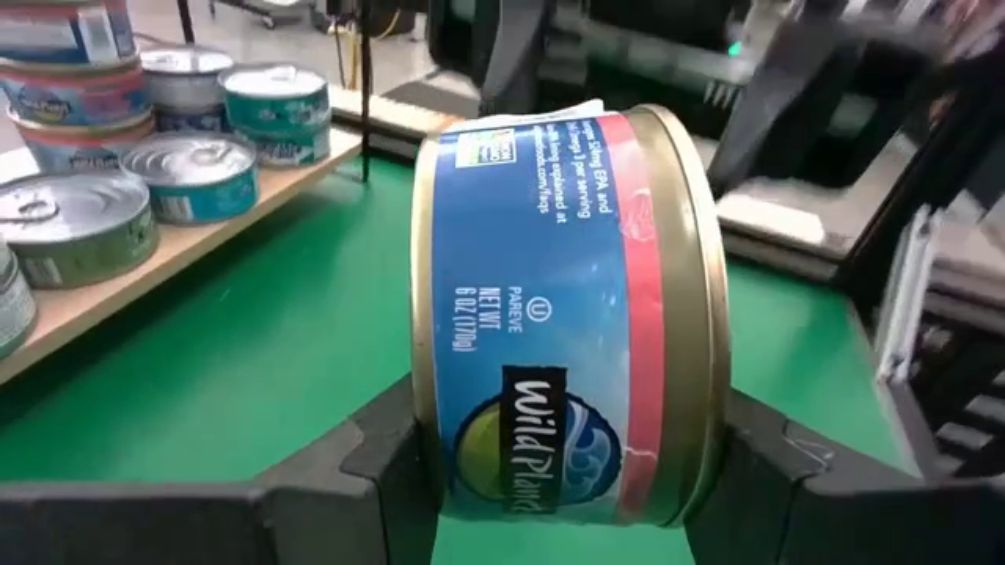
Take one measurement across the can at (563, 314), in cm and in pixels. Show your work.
Actual size ~ 4.3 cm
Opposite edges: (413, 314), (727, 314)
Size in pixels = 727 - 413 = 314 px
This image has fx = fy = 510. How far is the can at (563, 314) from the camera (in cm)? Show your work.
Depth = focal length * actual size / size in pixels = 510 * 4.3 / 314 = 7.0 cm
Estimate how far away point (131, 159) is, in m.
0.35
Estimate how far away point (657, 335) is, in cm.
6.8
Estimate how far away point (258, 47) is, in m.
3.46
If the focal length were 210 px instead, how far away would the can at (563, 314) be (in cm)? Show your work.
Depth = focal length * actual size / size in pixels = 210 * 4.3 / 314 = 2.9 cm
